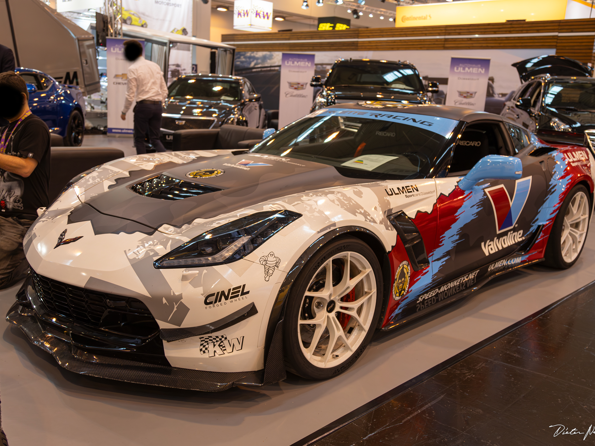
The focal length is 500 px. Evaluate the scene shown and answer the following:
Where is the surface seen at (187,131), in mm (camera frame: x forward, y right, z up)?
(6624, -1469, 1213)

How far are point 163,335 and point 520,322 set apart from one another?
2.22 m

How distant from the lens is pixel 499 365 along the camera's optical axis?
252 cm

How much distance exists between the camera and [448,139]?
285 cm

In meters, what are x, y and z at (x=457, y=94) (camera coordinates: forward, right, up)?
(11.27, 3.61, 2.91)

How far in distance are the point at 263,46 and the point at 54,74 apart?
31.1 feet

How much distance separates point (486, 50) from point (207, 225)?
12.6m

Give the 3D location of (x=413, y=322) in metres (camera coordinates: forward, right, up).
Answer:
(2.92, 0.68, -0.58)

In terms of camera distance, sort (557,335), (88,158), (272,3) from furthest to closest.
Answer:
(272,3)
(88,158)
(557,335)

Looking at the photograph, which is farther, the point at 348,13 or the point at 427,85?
the point at 348,13

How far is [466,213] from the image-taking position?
2.76 metres

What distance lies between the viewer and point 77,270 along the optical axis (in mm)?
1918

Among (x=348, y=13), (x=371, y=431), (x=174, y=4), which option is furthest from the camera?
(x=348, y=13)

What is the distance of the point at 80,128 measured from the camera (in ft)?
27.6

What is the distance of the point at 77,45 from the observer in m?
10.3

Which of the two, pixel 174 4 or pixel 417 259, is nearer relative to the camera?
pixel 417 259

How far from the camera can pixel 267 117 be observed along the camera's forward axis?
14.3 meters

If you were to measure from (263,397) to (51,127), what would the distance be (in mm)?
6983

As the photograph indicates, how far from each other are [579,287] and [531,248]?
20.8 inches

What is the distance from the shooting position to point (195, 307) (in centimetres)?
181

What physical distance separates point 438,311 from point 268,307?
5.20 ft

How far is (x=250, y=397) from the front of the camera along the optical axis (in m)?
2.10

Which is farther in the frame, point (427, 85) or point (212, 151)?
point (427, 85)
